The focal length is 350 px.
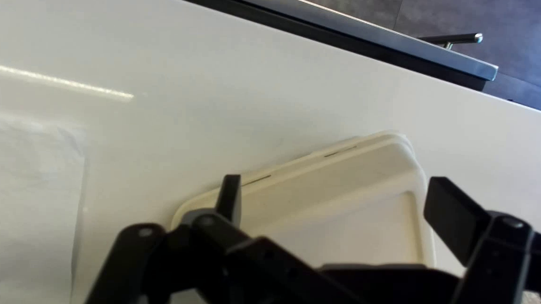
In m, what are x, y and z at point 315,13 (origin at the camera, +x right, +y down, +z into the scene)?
(0.047, -0.146, 0.364)

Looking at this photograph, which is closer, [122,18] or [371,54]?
[122,18]

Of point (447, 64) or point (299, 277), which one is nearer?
point (299, 277)

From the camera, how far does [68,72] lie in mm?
269

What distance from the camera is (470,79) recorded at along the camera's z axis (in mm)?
448

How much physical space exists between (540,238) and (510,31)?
1.69 metres

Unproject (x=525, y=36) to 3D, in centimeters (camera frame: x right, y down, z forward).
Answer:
(107.5, -48.6, 147.1)

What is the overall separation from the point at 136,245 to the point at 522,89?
184.8 centimetres

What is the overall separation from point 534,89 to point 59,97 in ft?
6.07

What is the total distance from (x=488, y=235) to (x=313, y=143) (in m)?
0.24

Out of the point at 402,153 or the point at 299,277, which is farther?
the point at 402,153

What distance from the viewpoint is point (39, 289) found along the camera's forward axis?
301mm

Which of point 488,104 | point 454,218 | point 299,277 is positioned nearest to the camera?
point 299,277

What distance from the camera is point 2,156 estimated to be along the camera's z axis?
269mm

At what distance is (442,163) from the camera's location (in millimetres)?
394

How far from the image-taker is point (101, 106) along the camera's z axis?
28.1cm

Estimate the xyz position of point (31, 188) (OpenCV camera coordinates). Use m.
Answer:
(-0.194, 0.029, 0.279)

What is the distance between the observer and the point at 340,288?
7.6 centimetres

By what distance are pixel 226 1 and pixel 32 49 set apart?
174 mm

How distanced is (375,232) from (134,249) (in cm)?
24.4

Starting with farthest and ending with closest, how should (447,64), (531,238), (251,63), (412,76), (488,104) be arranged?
(447,64) > (488,104) > (412,76) > (251,63) > (531,238)

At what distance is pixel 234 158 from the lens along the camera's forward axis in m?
0.33

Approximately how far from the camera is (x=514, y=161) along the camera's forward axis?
42.4cm
